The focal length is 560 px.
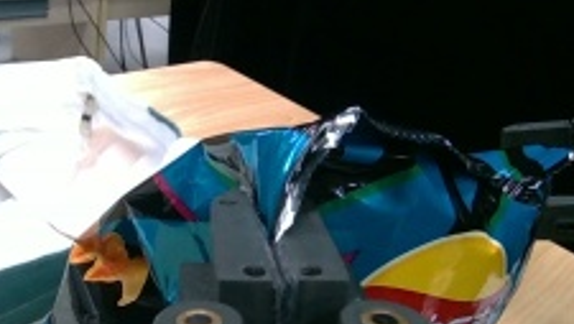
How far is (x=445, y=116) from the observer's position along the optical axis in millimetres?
1379

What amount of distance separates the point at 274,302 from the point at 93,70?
330 millimetres

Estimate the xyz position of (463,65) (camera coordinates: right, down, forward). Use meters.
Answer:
(0.383, -0.213, 1.327)

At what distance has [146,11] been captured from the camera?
1.736 m

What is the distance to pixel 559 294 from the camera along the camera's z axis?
466mm

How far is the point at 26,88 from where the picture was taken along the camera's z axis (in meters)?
0.375

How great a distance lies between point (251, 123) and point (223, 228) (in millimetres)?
526

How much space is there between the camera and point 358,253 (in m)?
0.125

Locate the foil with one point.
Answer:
(294, 197)

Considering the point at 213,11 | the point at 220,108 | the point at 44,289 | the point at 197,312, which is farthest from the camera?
the point at 213,11

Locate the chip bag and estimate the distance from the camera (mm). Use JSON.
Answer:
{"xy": [440, 230], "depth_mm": 126}

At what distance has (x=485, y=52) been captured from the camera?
4.225 ft

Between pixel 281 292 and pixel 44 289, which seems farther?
pixel 44 289

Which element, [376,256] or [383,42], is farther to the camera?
[383,42]

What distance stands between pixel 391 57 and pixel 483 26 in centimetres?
22.8

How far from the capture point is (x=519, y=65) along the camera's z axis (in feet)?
4.098

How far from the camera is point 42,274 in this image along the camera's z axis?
0.710 feet

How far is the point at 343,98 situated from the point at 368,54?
0.461 feet

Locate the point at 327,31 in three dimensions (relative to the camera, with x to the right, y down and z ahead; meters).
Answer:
(0.102, -0.347, 1.553)
